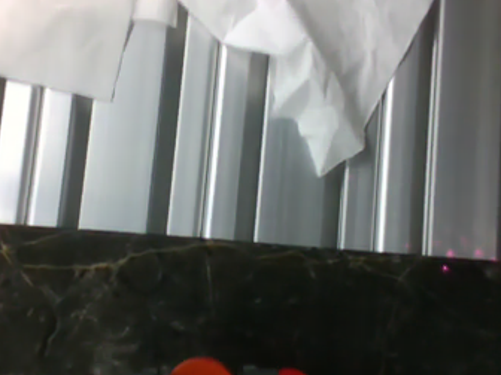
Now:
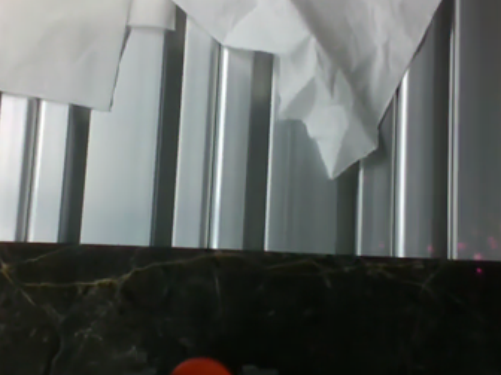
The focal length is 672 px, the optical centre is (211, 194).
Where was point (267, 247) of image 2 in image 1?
[257, 239]
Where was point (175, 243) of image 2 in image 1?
[170, 231]
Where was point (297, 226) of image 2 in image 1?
[285, 221]
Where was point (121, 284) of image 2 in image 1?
[117, 269]
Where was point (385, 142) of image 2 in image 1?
[370, 143]
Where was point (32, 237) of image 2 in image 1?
[32, 220]
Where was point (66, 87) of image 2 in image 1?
[70, 76]
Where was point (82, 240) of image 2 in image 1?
[81, 225]
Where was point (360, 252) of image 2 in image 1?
[343, 246]
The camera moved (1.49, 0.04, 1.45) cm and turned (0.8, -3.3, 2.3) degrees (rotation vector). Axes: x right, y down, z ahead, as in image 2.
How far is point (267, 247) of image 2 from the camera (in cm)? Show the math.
Same point in image 1: (257, 239)
Lens distortion: small
Without the rotation = (257, 239) rotated by (-0.8, 3.3, -2.3) degrees = (298, 246)
Parallax in x = 298 - 267 = 31 px
Pixels from centre = 298 - 211 = 87 px
Depth = (focal length * move right - pixels from centre * move ahead) / parallax = (672 * 1.49 - 87 * 1.45) / 31 = (1001.28 - 126.15) / 31 = 875.13 / 31 = 28.2 cm
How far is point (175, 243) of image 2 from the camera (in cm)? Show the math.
Same point in image 1: (170, 231)
Lens distortion: small
Without the rotation = (170, 231) rotated by (-0.8, 3.3, -2.3) degrees = (210, 241)
Parallax in x = 210 - 175 = 35 px
Pixels from centre = 210 - 211 = -1 px
Depth = (focal length * move right - pixels from centre * move ahead) / parallax = (672 * 1.49 - (-1) * 1.45) / 35 = (1001.28 - (-1.45)) / 35 = 1002.73 / 35 = 28.6 cm
